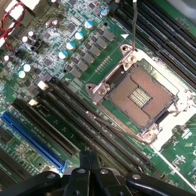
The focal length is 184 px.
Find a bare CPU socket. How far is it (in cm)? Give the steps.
Location: (142, 96)
Opposite edges: (116, 76), (161, 115)
Apparent size = sqrt((161 - 116)^2 + (115 - 76)^2) = 60 px
Physical size ≈ 6.4 cm
Distance = focal length * physical size / apparent size = 184 * 6.4 / 60 = 19.6 cm
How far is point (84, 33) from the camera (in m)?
0.199
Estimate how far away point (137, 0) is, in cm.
18.8
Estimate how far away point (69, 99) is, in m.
0.206
